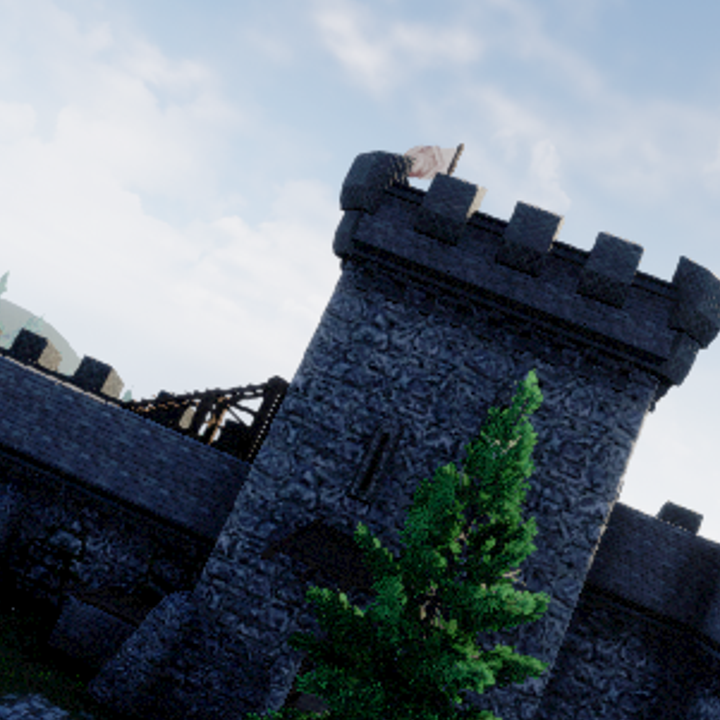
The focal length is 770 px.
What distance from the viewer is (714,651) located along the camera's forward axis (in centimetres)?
1925

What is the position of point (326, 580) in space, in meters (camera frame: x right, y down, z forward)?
(-0.77, 6.05, 21.52)

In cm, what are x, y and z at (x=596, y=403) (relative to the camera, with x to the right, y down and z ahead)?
(679, 121, 2099)

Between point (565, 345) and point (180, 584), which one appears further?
point (180, 584)

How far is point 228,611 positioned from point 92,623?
466 centimetres

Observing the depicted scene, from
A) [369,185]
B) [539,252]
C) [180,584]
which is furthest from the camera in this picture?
[180,584]

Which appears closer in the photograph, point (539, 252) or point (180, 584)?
point (539, 252)

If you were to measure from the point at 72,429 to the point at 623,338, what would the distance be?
18.3 meters

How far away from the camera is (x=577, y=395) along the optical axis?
21141 mm

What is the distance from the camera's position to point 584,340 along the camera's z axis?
20983 millimetres

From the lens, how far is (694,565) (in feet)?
71.3

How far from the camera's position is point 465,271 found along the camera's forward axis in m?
22.0

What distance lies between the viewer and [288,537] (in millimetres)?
21511

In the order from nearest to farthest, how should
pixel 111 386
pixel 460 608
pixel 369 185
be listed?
pixel 460 608, pixel 369 185, pixel 111 386

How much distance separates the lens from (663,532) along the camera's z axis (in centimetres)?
2218

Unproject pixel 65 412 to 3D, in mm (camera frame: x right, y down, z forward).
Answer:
(-9652, 1744, 27459)

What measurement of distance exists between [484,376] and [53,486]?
15.1 metres

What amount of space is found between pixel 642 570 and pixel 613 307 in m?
8.01

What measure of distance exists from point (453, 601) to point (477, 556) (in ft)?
2.88

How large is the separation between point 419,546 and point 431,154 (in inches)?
821

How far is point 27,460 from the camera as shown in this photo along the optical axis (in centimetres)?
2746

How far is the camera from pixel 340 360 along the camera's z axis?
894 inches

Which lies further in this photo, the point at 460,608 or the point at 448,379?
the point at 448,379
